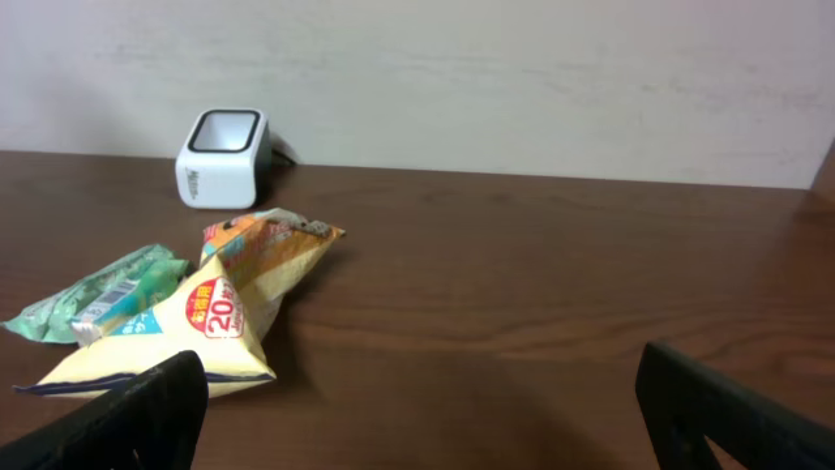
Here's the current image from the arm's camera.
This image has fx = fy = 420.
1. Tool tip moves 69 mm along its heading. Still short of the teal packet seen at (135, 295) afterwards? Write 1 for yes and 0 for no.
1
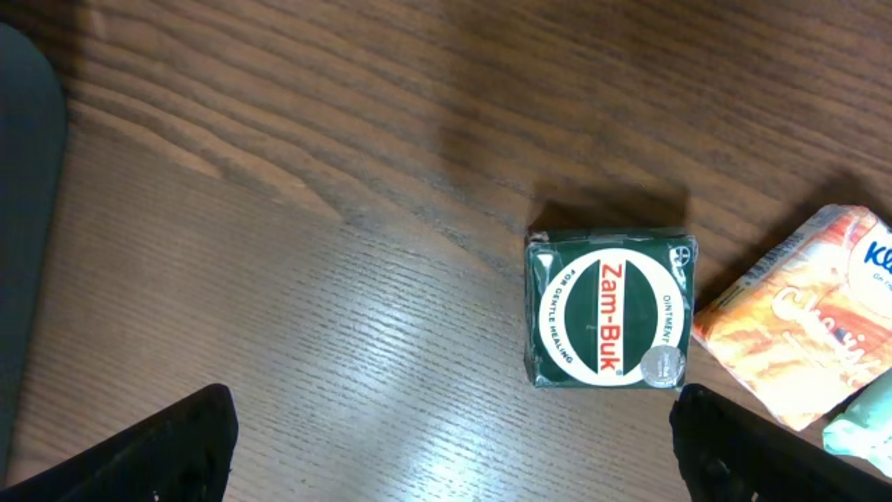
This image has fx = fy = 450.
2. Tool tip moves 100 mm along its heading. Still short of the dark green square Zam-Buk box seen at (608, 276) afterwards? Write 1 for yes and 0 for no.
0
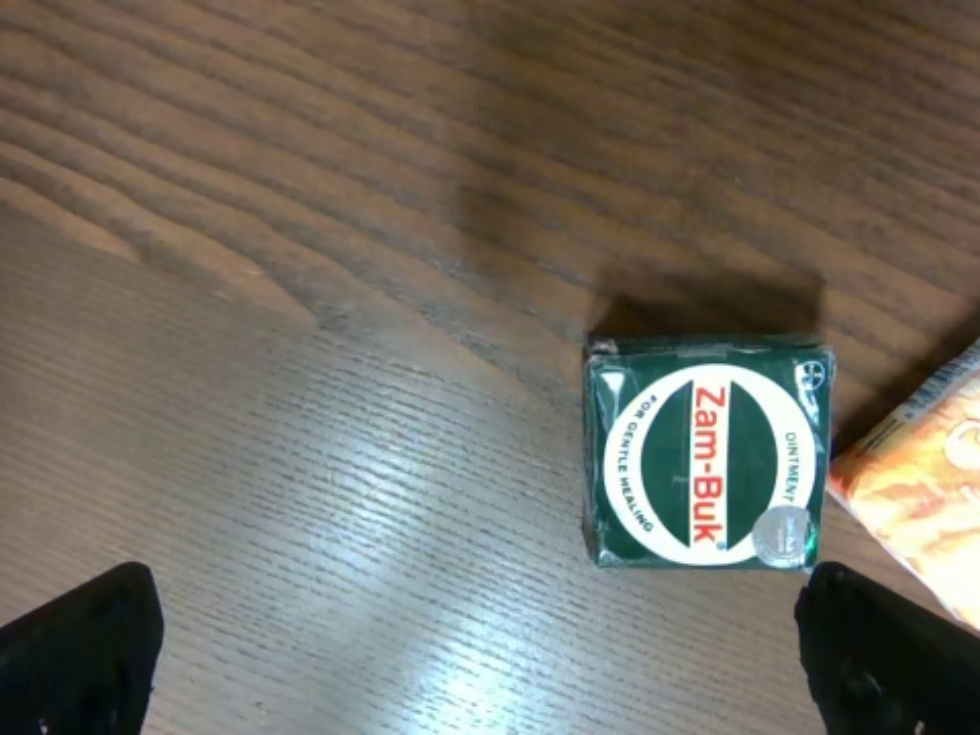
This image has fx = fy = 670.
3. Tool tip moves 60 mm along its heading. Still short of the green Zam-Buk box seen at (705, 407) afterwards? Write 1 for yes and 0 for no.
1
